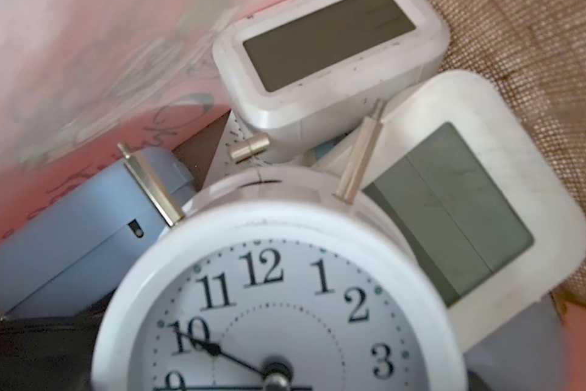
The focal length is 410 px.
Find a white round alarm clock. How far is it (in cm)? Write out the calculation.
Location: (281, 371)
Edges: (93, 358), (461, 355)
Apparent size = sqrt((461 - 93)^2 + (358 - 355)^2) = 368 px
Real size: about 6.9 cm
Distance from the camera = focal length * real size / apparent size = 410 * 6.9 / 368 = 7.7 cm
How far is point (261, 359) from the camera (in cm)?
8.4
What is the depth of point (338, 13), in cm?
16.3
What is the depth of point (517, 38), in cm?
13.7
